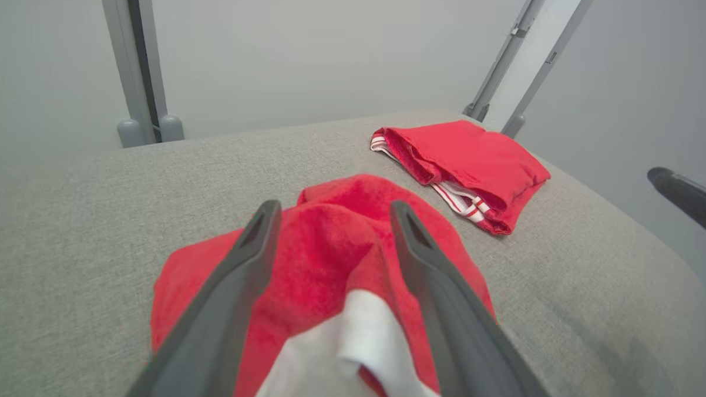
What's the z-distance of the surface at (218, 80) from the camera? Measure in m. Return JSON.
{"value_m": 0.572}
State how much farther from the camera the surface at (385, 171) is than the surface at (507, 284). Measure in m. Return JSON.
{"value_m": 0.085}
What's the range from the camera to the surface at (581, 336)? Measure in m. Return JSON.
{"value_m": 0.237}
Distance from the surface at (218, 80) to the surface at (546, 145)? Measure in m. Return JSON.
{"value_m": 1.054}
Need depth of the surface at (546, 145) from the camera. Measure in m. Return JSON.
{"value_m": 1.016}
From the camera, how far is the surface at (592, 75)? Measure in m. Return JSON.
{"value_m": 0.857}
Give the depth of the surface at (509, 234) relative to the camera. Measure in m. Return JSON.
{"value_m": 0.284}
